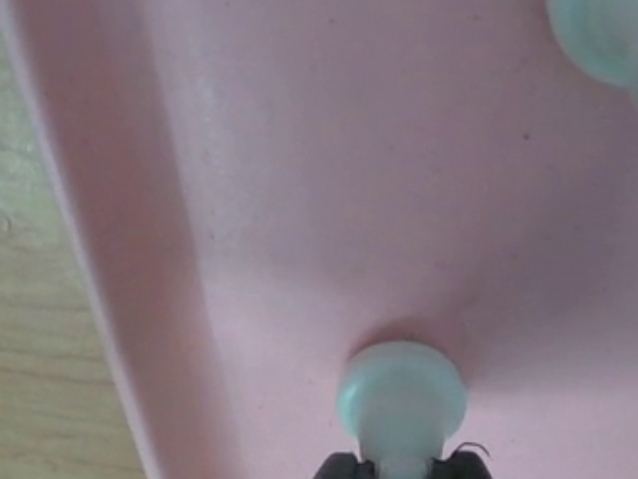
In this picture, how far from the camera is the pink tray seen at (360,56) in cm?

8.4

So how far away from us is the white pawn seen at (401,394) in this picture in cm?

9.9

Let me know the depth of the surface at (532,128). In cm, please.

8.5

